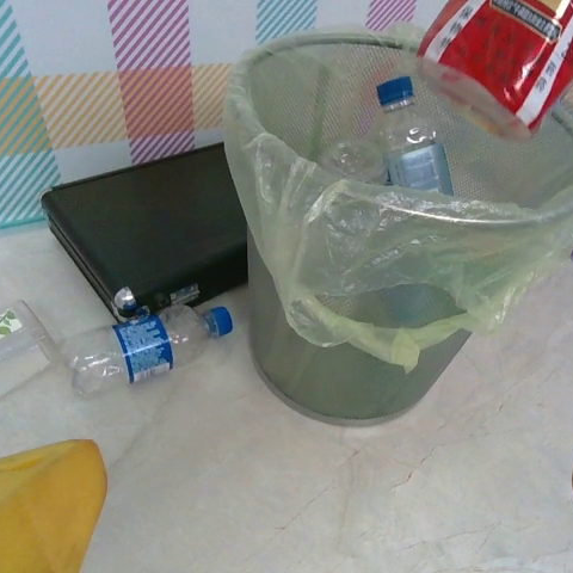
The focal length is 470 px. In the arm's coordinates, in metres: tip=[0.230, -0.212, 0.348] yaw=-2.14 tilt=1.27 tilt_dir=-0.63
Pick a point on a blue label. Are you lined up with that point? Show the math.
Blue label: at (143, 339)
Going straight down, the gripper lands: below the picture
Gap right in the picture ≈ -0.127 m
Gap up in the picture ≈ 0.233 m
Picture right, in the arm's axes = (cos(yaw), sin(yaw)) = (cos(-2.14), sin(-2.14)) = (-0.539, -0.842)
Picture up, in the arm's axes = (-sin(yaw), cos(yaw)) = (0.842, -0.539)
Move = gap right · picture right + gap up · picture up = -0.127 · (-0.539, -0.842) + 0.233 · (0.842, -0.539) = (0.265, -0.019) m
Goal = tip + move = (0.230, -0.212) + (0.265, -0.019) = (0.495, -0.231) m
Length of the move = √(0.265² + (-0.019)²) = 0.266 m
Lined up (within 0.02 m)? 0.266 ≥ 0.02, so no
